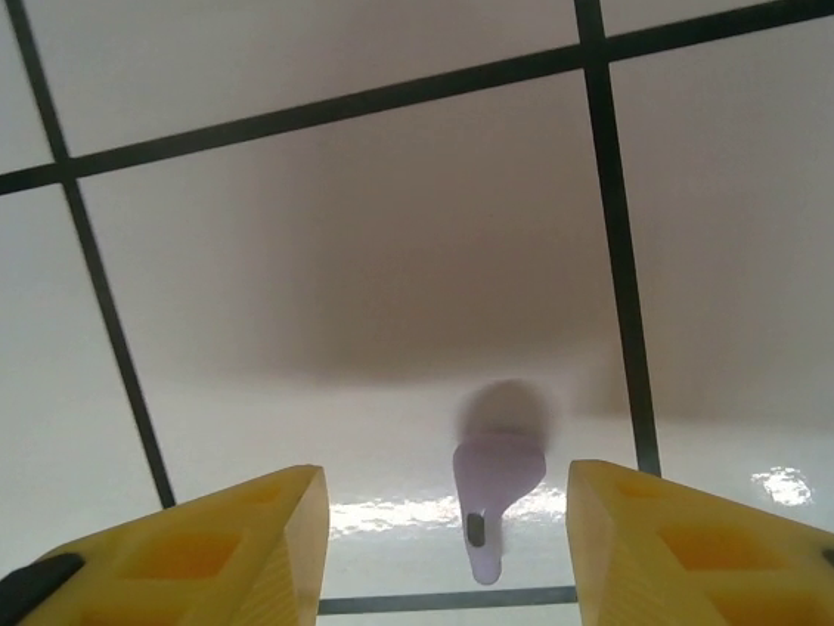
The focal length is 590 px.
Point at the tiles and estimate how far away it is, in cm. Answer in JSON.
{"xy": [331, 213], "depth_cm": 10.5}
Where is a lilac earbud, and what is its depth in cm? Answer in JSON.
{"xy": [490, 486], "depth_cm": 10.0}
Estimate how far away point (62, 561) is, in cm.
6.3
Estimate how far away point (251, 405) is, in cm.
11.7
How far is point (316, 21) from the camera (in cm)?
9.8
